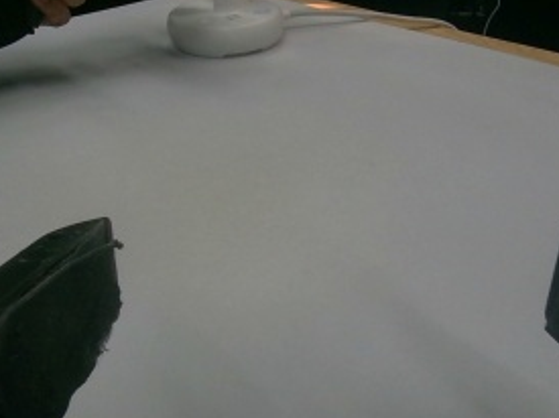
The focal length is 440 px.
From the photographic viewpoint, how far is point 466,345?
0.562ft

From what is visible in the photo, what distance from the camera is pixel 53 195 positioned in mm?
257

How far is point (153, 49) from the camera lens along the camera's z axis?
1.448 ft

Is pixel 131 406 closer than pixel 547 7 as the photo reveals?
Yes

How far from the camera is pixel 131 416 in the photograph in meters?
0.154

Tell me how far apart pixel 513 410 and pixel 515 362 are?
0.021 metres

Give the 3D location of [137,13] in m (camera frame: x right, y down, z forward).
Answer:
(-0.175, -0.241, 0.544)

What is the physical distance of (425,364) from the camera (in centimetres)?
16.6

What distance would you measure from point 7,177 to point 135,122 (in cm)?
9.1

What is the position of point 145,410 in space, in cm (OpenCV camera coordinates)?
(-4.7, 7.2, 15.6)

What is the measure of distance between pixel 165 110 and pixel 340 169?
149 millimetres

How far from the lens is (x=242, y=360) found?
0.558ft

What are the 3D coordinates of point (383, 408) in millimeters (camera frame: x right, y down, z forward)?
(36, 70, 154)

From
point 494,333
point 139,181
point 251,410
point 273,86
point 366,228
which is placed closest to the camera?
point 251,410

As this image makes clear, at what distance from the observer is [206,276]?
0.205 m

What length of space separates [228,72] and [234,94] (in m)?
0.046

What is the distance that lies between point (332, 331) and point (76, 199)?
0.542 ft

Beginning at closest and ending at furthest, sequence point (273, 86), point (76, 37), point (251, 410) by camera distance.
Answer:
point (251, 410) → point (273, 86) → point (76, 37)

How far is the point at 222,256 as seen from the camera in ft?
0.704

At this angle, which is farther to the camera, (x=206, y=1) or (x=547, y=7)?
(x=547, y=7)

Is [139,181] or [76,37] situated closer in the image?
[139,181]

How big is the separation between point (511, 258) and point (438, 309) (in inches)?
2.02

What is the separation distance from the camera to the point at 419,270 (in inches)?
7.99
